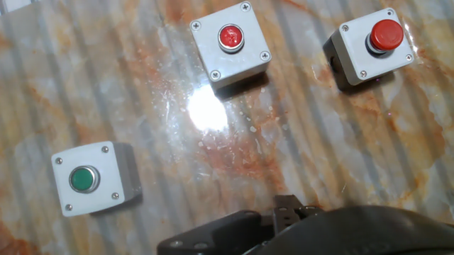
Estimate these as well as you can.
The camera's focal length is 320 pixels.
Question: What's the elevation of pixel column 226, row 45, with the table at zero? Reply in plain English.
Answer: Its height is 3.8 inches.

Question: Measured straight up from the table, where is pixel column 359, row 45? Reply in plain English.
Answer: It's 2.7 inches up.

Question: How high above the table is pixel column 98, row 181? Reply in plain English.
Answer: It's 3.1 inches up.

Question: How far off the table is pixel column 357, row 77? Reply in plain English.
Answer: It's 2.6 inches up.

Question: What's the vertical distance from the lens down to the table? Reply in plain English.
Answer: The camera is at 17.2 inches.

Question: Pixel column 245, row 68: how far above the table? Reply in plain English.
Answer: Its height is 3.3 inches.

